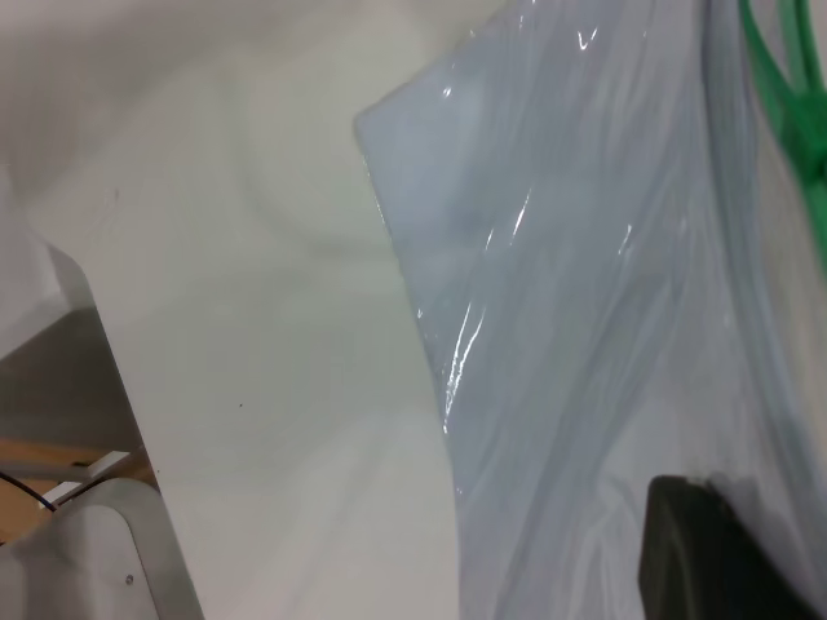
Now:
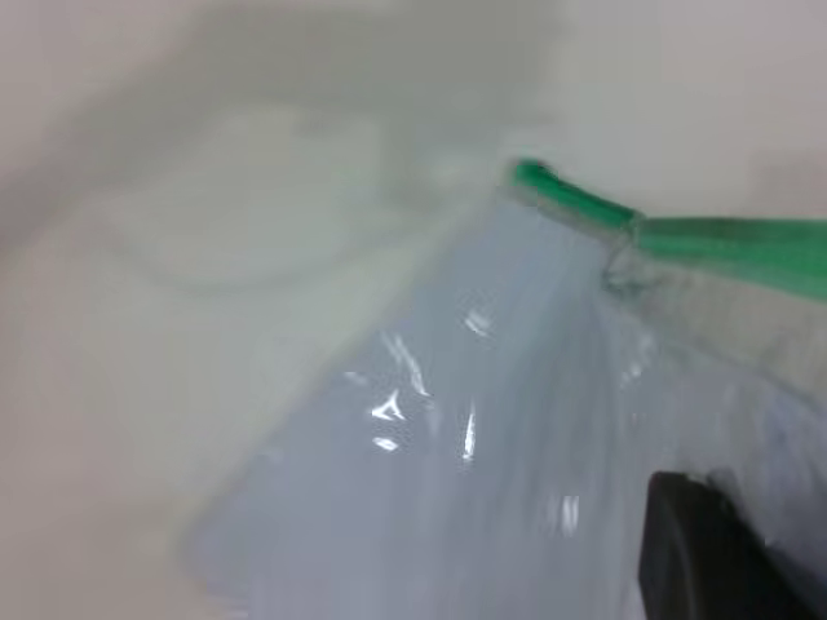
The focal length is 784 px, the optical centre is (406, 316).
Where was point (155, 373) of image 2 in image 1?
[334, 164]
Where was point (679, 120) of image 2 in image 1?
out of view
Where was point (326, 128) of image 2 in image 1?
out of view
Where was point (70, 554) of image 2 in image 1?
[236, 324]
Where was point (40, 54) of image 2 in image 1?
out of view
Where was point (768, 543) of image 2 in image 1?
on the gripper
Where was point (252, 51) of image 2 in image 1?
out of view
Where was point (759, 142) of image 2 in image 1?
out of view
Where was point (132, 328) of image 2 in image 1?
[314, 114]
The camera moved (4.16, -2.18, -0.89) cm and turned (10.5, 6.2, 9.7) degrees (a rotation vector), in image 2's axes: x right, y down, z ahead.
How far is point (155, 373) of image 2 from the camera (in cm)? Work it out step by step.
Same point in image 1: (334, 164)
Lens distortion: small
Corrected for the turn = (334, 164) rotated by (-10.5, -6.2, -9.7) degrees = (237, 329)
Shift in x = 237 - 155 = 82 px
Pixels from centre = 237 - 406 = -169 px
Depth = (focal length * move right - pixels from centre * move ahead) / shift = (784 * 4.16 - (-169) * (-0.89)) / 82 = (3261.44 - 150.41) / 82 = 3111.03 / 82 = 37.9 cm
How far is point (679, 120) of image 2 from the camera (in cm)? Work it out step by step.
Same point in image 1: out of view, so can't triangulate
Depth by eye ≈ 34.6 cm
